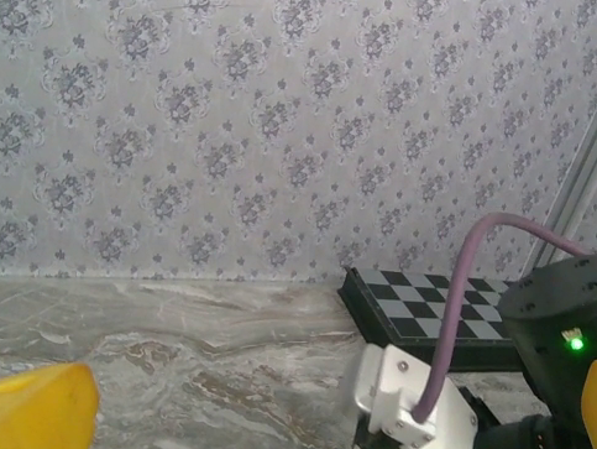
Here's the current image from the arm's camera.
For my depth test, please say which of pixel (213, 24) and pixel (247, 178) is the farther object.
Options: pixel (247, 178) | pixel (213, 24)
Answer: pixel (247, 178)
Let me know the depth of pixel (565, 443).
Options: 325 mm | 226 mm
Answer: 226 mm
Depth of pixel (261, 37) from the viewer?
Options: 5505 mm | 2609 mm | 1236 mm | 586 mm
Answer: 586 mm
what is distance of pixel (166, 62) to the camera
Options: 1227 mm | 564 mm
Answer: 564 mm
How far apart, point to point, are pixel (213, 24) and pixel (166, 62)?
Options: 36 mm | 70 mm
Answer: 70 mm
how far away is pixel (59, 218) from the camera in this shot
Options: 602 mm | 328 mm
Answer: 602 mm
